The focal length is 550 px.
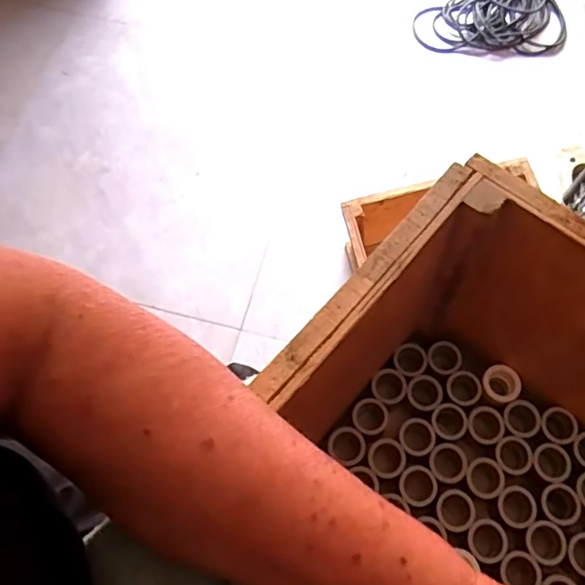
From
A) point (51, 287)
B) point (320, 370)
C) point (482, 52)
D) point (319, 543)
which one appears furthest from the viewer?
point (482, 52)

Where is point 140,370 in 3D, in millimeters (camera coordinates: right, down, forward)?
(-61, 31, 234)

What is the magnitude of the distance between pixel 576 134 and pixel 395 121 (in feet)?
2.03

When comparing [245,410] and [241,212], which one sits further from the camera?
[241,212]

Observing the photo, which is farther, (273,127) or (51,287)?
(273,127)

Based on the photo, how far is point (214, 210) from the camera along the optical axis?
60.53 inches

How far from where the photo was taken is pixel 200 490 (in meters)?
0.22

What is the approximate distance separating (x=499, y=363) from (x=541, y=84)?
1.32m

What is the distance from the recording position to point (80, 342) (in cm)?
23.4

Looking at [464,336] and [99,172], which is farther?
[99,172]

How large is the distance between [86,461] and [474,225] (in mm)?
251

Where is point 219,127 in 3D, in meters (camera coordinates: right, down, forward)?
(-0.211, -0.488, 1.604)

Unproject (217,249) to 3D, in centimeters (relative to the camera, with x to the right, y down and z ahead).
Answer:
(-20.4, -12.2, 154.7)

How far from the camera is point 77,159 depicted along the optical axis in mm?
1626

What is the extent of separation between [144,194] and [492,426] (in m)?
1.29

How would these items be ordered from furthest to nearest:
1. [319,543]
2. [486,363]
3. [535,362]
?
1. [486,363]
2. [535,362]
3. [319,543]

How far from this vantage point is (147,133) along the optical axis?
5.165 ft

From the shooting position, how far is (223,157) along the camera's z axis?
159.5cm

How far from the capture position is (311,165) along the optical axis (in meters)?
1.69

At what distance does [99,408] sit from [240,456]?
0.06 m

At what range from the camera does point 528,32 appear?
1.46 m

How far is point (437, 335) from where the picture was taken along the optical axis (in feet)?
1.75

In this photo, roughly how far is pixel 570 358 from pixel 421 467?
15.4cm
